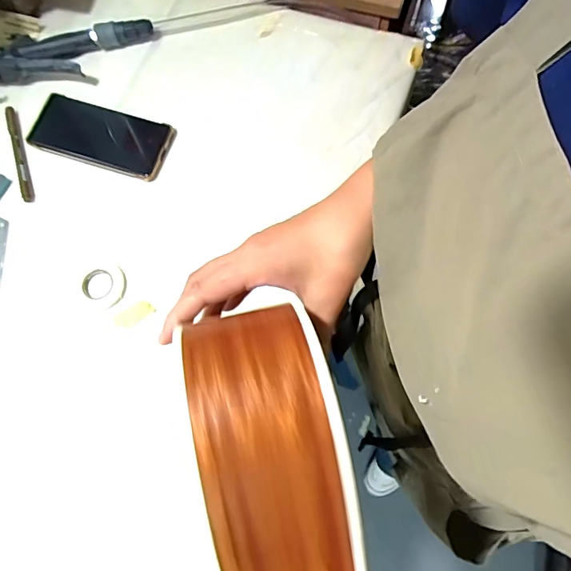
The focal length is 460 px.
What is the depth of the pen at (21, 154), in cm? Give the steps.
Edge pixels: (9, 106), (30, 203)
Physical span parallel to the image plane ≈ 11.9 cm
Span in pixels = √((30 − 9)² + (203 − 106)²) = 99 px
Depth = focal length × physical span / span in pixels = 460 × 11.9 / 99 = 55.3 cm
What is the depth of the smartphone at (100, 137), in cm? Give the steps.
Edge pixels: (37, 117), (166, 155)
Physical span parallel to the image plane ≈ 16.2 cm
Span in pixels = √((166 − 37)² + (155 − 117)²) = 134 px
Depth = focal length × physical span / span in pixels = 460 × 16.2 / 134 = 55.6 cm
